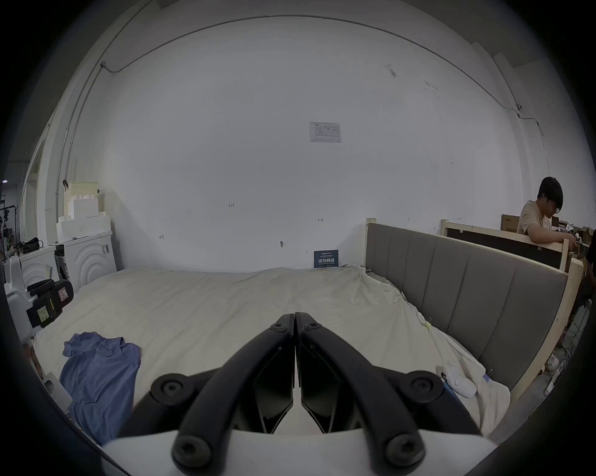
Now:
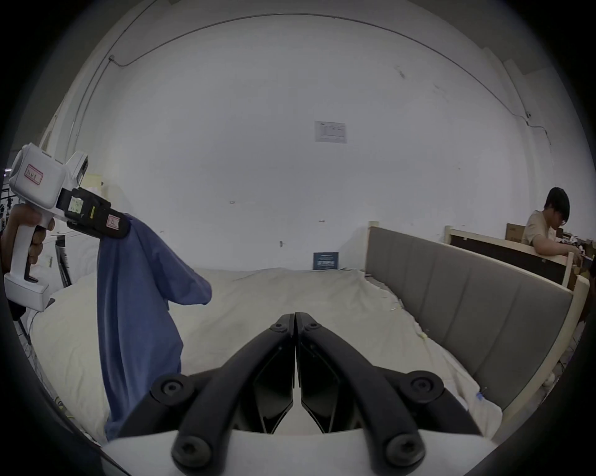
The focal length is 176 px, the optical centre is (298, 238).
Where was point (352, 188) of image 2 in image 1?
[348, 186]
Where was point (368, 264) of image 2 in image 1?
[368, 260]
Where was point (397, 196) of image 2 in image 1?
[393, 193]
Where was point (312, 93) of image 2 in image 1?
[305, 94]
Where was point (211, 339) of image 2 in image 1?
[220, 341]
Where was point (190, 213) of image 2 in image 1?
[189, 217]
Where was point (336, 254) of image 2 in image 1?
[336, 251]
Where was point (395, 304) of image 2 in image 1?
[397, 296]
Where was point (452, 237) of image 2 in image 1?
[448, 230]
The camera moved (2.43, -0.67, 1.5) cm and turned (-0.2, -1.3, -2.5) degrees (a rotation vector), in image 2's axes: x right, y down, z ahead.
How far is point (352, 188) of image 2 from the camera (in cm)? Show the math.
Match in image 1: (348, 186)
Lens distortion: small
Without the rotation = (348, 186) rotated by (0.2, 1.3, 2.5) degrees = (355, 187)
Parallax in x = 355 - 352 = 3 px, too small to triangulate
Depth ≈ 114.6 cm
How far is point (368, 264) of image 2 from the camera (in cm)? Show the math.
Match in image 1: (368, 260)
Lens distortion: small
Without the rotation = (368, 260) rotated by (0.2, 1.3, 2.5) degrees = (372, 263)
Parallax in x = 372 - 368 = 4 px, too small to triangulate
Depth ≈ 105.0 cm
